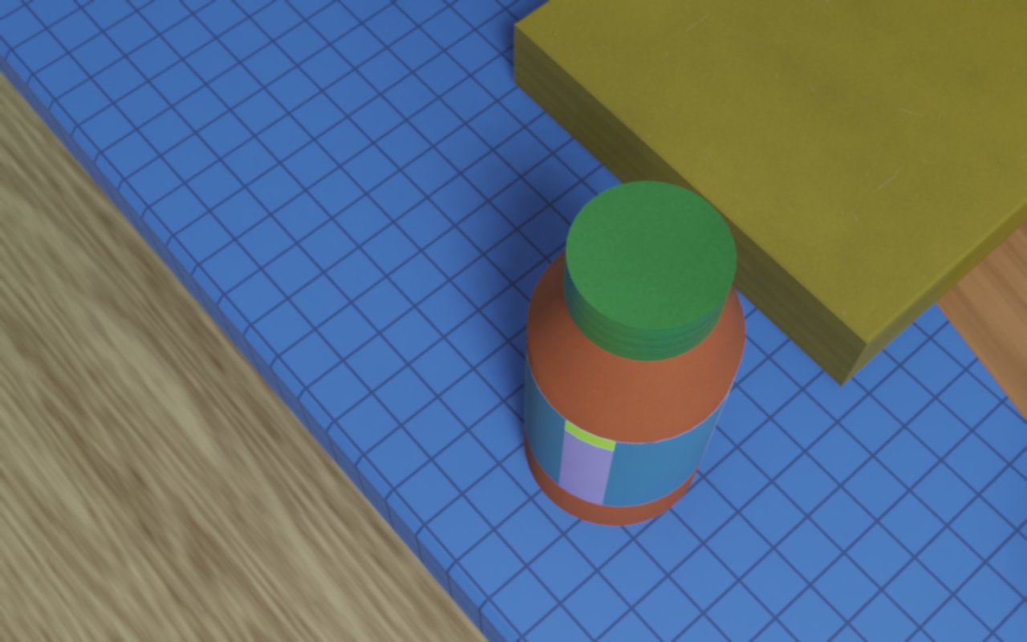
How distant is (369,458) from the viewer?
0.985 feet

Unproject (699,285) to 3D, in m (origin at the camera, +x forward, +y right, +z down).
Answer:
(0.217, 0.032, -0.006)

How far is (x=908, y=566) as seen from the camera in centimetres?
28.9

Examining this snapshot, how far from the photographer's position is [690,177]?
0.304 metres

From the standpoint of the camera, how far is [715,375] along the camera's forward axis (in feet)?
0.771

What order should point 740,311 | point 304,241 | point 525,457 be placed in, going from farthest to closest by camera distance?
point 304,241 > point 525,457 > point 740,311

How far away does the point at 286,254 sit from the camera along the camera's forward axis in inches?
12.79

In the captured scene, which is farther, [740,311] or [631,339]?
[740,311]

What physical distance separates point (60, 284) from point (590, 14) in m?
1.012

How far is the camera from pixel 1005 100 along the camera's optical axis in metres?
0.314

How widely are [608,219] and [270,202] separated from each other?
0.448 ft

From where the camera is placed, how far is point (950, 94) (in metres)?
0.315

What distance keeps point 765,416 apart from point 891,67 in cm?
9.6

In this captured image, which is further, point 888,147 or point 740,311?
point 888,147

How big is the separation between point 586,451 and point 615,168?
4.05 inches

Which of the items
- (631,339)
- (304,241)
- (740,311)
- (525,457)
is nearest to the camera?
(631,339)

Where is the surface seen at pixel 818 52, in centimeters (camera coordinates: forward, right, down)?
(32.1, 7.8, -6.9)

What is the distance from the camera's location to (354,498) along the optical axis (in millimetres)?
1129

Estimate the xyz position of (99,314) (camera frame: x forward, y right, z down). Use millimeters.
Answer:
(1211, -400, -7)

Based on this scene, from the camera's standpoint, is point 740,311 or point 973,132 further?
point 973,132

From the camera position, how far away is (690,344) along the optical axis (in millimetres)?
223

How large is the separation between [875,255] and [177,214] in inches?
7.01

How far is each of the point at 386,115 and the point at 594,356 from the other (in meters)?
0.141
